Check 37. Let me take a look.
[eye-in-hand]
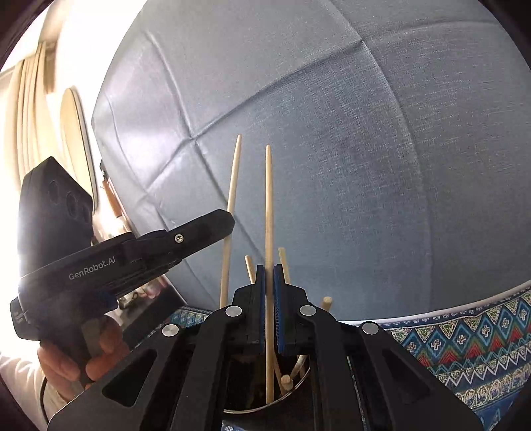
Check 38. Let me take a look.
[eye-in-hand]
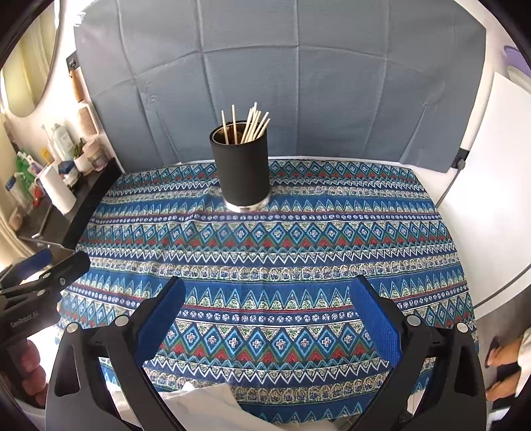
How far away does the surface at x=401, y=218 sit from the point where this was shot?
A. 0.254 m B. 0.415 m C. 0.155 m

B. 0.415 m

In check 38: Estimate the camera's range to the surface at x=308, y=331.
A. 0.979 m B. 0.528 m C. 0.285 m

C. 0.285 m

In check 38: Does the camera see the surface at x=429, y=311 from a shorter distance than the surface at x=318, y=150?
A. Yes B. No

A. Yes

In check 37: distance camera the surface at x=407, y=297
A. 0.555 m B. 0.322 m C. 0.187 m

C. 0.187 m

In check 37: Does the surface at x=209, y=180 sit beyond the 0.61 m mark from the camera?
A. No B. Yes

A. No

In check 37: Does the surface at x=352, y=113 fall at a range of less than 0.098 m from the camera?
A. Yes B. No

B. No

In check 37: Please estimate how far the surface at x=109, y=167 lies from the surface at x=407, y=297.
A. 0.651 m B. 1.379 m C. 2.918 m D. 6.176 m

A. 0.651 m

